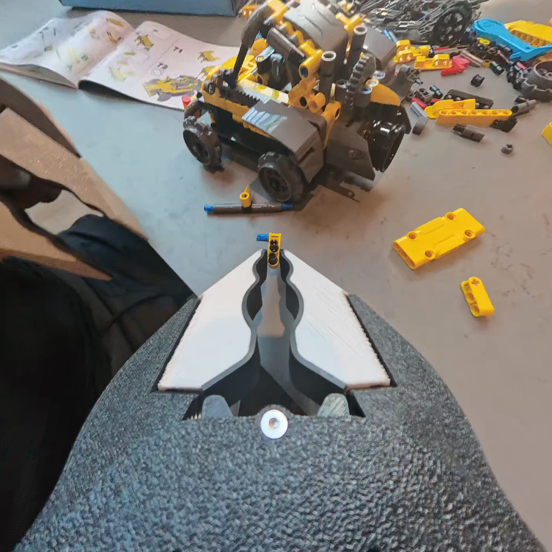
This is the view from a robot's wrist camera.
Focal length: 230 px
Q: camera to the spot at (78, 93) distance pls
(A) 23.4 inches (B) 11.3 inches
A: B
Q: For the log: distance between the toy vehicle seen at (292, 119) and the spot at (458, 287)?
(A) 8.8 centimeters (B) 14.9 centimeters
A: B
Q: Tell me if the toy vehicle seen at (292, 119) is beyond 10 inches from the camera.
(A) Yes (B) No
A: B
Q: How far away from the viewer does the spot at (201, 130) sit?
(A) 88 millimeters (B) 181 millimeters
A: B
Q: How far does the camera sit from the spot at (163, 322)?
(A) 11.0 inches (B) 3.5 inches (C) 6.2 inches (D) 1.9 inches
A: A
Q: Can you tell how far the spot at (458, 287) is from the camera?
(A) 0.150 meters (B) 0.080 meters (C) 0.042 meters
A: A
